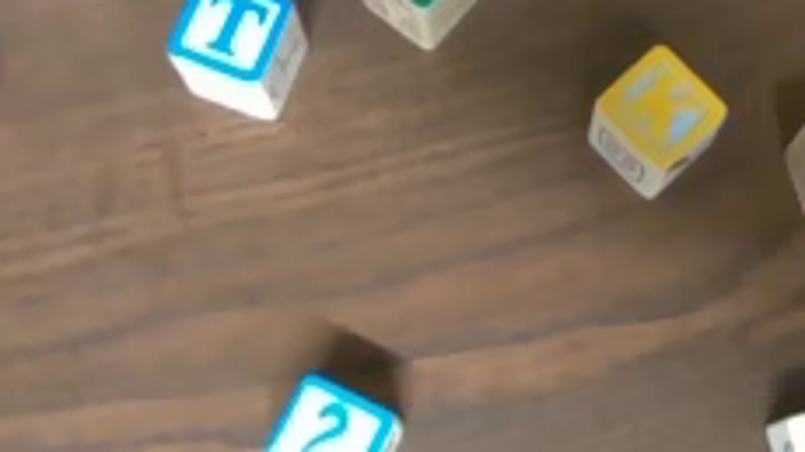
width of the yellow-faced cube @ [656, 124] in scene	0.038 metres
